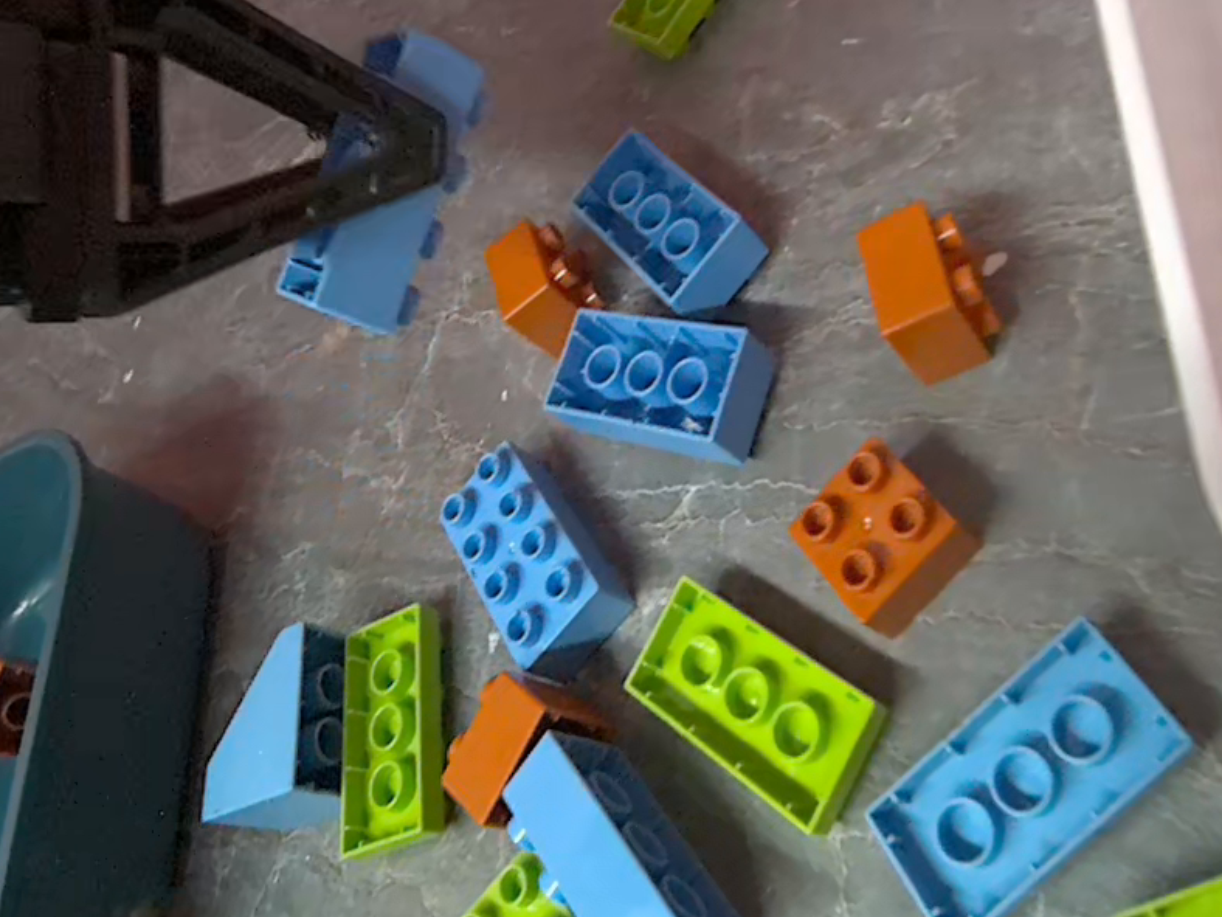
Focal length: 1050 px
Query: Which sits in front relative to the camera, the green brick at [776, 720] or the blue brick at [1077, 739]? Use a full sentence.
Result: In the comparison between the green brick at [776, 720] and the blue brick at [1077, 739], the closer to the camera is the blue brick.
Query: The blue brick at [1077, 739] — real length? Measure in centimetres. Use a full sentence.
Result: Physically, the blue brick at [1077, 739] is about 6.5 cm in length.
